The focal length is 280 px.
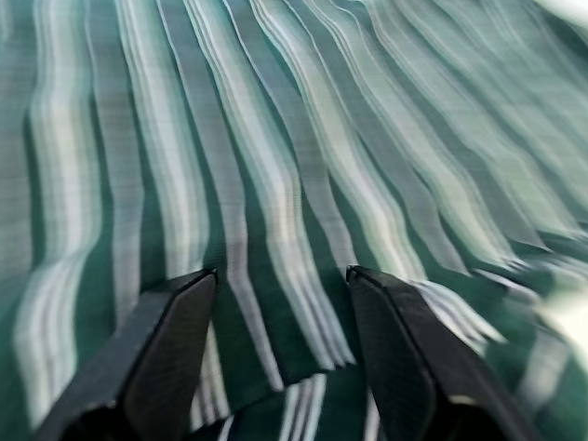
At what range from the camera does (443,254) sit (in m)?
0.11

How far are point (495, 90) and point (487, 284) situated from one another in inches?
5.38

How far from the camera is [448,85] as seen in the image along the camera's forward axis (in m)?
0.17

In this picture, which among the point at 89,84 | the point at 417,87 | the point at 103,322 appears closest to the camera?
the point at 103,322

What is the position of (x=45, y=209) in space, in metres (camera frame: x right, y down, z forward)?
(-0.080, -0.003, 0.091)

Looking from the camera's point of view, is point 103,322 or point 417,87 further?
point 417,87

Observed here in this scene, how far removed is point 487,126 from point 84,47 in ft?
0.68

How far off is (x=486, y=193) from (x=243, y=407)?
0.13 meters

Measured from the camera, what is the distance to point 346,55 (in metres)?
0.17

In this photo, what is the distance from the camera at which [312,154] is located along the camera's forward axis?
0.13 meters

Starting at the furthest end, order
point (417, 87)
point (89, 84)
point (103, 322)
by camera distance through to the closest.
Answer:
point (417, 87) → point (89, 84) → point (103, 322)

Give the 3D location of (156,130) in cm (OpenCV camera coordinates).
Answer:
(-5.6, -3.7, 11.9)

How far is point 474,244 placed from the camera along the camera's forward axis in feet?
0.38

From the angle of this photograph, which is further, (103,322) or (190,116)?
(190,116)

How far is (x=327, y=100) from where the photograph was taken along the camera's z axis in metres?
0.15

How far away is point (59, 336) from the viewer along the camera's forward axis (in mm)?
76

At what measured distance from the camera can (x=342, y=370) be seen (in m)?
0.08

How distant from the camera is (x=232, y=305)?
3.58 inches

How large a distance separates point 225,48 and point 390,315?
6.05 inches

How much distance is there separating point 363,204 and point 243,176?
5.1 cm

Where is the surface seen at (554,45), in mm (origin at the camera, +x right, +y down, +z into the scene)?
(180, -122, 201)

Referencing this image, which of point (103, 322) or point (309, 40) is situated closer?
point (103, 322)

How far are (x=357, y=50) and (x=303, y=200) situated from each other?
115 mm
